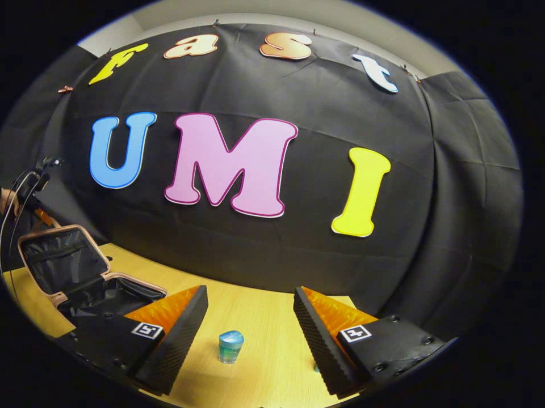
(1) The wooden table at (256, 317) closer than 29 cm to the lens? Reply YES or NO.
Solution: NO
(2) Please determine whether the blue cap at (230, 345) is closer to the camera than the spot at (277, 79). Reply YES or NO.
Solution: YES
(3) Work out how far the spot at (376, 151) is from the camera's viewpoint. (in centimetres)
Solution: The depth is 50.4 cm.
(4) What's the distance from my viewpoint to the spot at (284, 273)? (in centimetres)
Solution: Roughly 56.2 cm.
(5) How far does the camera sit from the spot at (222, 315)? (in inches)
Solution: I'd say 16.3 in.
